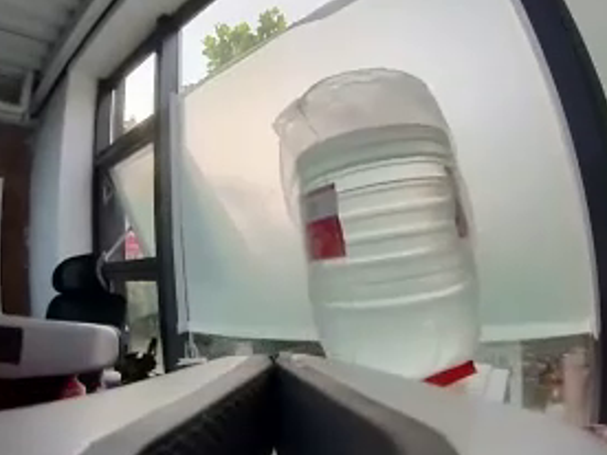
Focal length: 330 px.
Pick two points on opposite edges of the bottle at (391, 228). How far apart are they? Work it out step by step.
Physical span ≈ 22.1 cm
Edges: (305, 248), (464, 213)
Span in the image = √((464 − 305)² + (248 − 213)²) = 163 px
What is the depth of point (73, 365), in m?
0.153
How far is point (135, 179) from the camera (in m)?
2.108
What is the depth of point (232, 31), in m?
1.572
